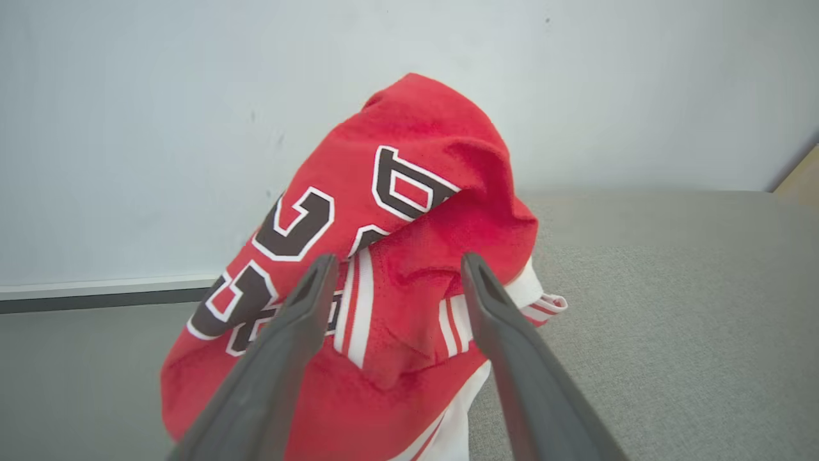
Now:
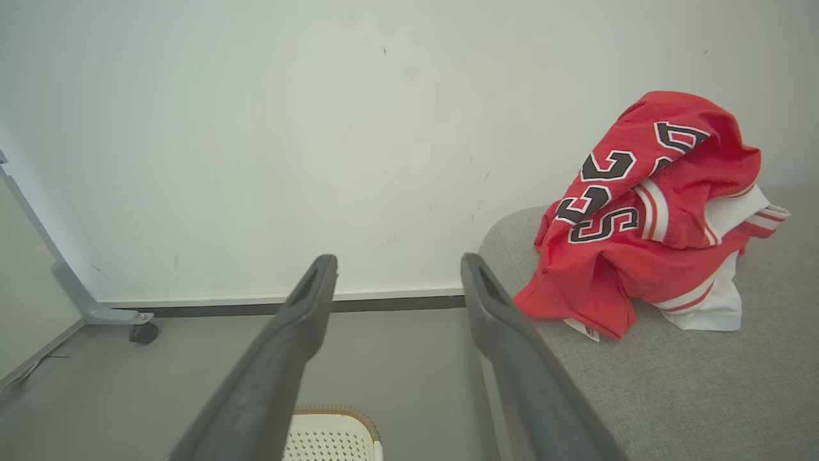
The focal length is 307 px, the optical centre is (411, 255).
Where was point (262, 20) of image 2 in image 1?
out of view
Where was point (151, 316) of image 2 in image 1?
out of view
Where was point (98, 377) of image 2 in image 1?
out of view
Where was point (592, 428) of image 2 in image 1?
on the gripper
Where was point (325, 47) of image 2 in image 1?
out of view
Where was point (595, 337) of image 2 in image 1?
out of view
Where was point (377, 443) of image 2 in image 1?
out of view
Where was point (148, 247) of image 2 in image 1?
out of view
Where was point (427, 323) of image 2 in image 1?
hidden
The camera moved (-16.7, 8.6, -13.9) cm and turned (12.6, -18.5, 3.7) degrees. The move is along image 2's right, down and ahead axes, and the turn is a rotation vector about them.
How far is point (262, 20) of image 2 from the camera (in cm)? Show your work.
In image 1: out of view, so can't triangulate
Depth by eye ≈ 52.5 cm
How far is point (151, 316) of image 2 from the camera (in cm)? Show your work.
In image 1: out of view, so can't triangulate
Depth by eye ≈ 79.7 cm
